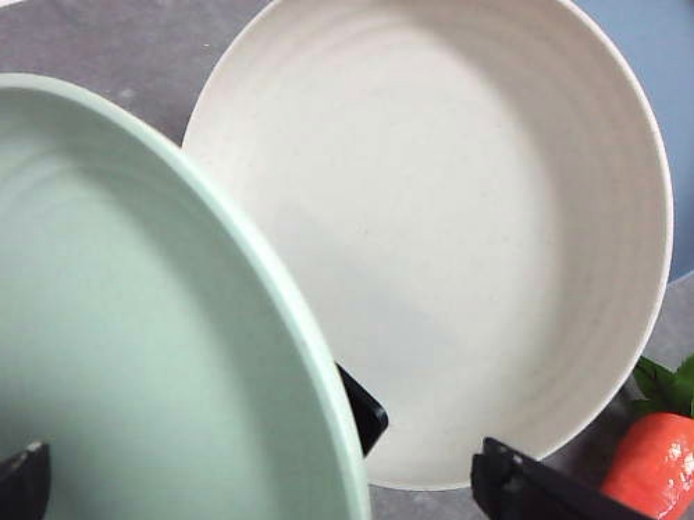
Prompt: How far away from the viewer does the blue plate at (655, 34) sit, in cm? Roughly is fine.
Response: 31 centimeters

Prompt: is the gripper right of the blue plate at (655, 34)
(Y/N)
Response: N

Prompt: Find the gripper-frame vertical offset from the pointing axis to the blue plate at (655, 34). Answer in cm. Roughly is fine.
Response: up: 10 centimeters

